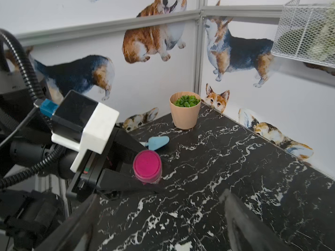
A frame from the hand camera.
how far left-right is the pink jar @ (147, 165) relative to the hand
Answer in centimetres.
1.8 cm to the left
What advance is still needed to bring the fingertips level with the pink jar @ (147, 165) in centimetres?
6.9 cm
